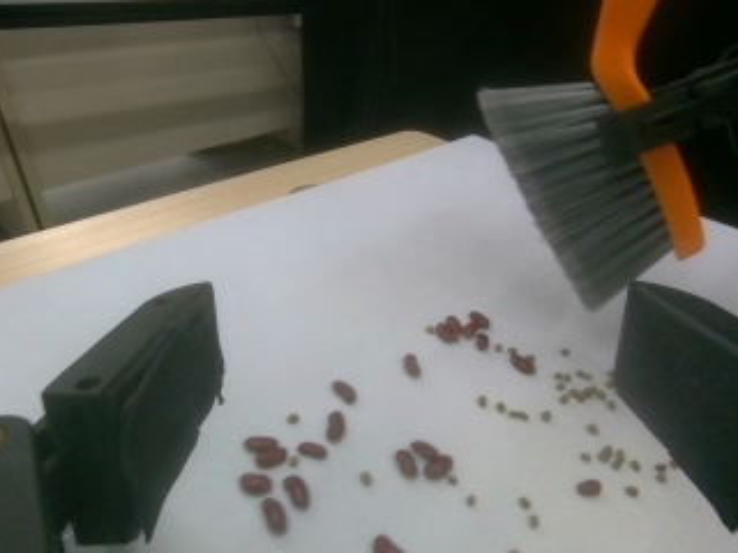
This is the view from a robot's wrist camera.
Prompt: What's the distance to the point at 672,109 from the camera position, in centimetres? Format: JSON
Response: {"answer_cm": 22.9}

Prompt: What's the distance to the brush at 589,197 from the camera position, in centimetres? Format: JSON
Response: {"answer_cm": 25.9}

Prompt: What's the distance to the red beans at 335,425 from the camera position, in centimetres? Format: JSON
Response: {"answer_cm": 25.7}

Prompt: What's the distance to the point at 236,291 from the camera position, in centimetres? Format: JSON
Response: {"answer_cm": 34.5}

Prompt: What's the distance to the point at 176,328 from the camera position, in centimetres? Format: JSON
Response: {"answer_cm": 7.9}

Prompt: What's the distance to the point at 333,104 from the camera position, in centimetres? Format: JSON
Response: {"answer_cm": 151.5}

